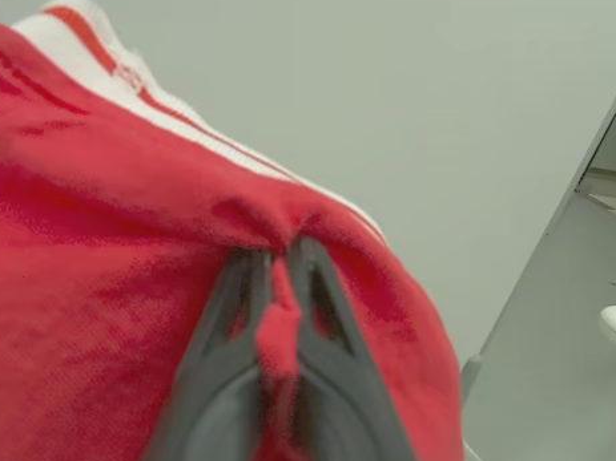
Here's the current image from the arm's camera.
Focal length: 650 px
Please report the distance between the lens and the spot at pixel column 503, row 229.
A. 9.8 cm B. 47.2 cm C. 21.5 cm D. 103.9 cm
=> D
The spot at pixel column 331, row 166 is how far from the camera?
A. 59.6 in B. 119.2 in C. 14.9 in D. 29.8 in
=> D
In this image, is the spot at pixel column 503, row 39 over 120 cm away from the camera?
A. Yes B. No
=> B
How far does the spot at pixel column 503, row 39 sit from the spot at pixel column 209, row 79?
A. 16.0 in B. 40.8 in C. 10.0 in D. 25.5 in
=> A
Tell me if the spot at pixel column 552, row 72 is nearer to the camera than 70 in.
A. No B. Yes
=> B
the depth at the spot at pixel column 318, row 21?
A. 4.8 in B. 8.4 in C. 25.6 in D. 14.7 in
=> C
